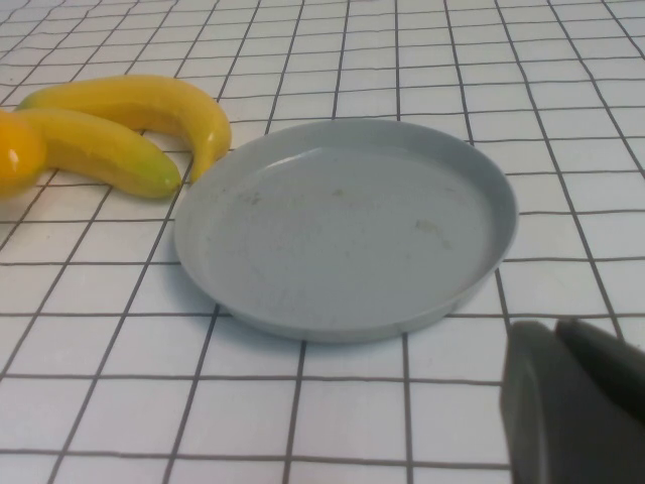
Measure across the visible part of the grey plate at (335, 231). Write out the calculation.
Actual size: about 18.4 cm
Opposite edges: (175, 230), (515, 230)
Apparent size = 515 - 175 = 340 px
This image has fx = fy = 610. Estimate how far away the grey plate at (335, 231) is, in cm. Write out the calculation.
Distance from the camera = focal length * actual size / apparent size = 610 * 18.4 / 340 = 33.0 cm
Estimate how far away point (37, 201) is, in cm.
40.5
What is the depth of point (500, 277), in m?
0.316
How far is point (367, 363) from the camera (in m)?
0.283
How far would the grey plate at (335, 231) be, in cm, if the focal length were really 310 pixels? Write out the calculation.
Distance from the camera = focal length * actual size / apparent size = 310 * 18.4 / 340 = 16.8 cm
